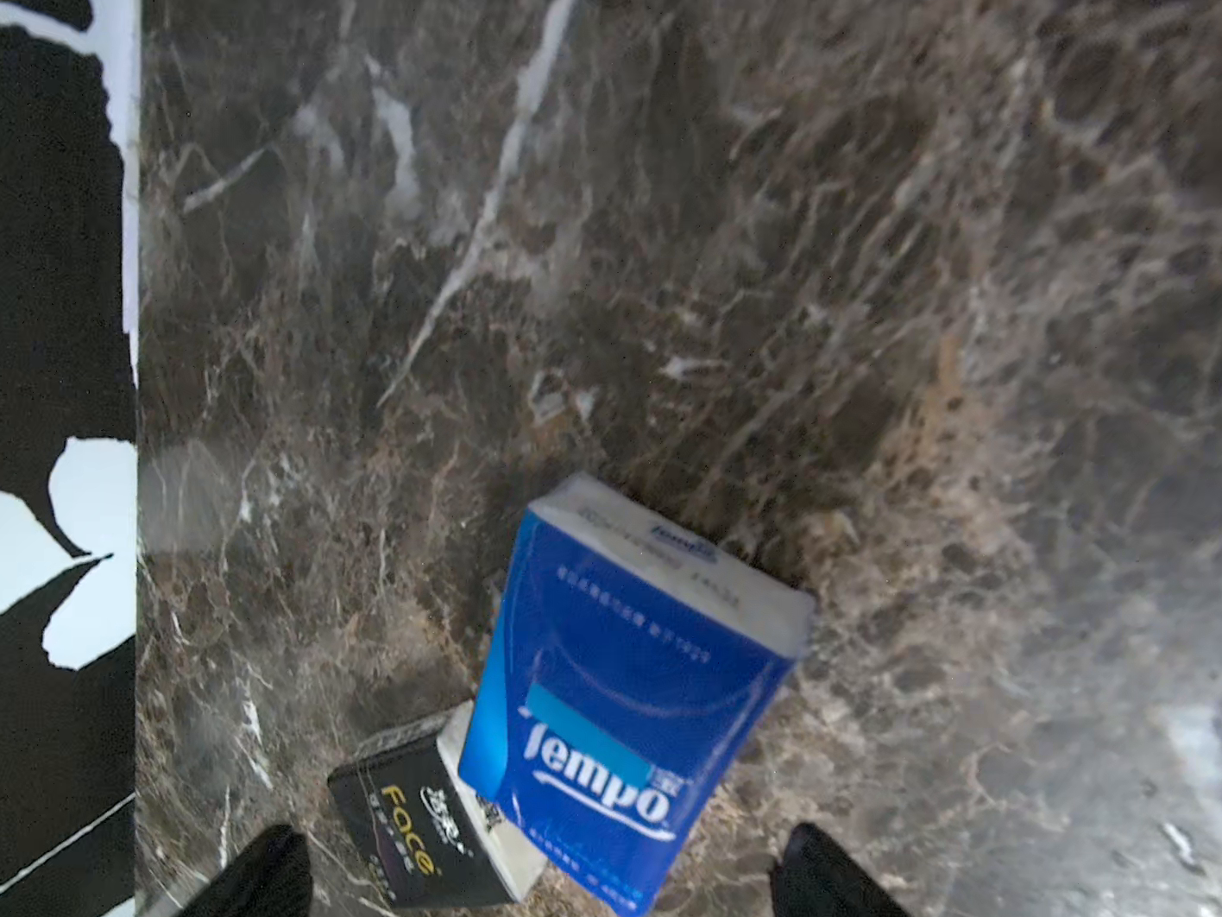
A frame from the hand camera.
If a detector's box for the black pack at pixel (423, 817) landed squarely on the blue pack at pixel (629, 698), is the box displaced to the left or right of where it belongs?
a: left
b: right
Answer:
b
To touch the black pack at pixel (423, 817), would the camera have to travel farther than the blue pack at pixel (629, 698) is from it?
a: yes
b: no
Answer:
a
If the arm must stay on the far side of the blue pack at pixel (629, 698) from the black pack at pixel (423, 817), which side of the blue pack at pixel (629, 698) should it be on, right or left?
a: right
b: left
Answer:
a
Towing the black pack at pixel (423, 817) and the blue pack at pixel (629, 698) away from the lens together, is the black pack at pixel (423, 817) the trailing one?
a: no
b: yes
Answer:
a
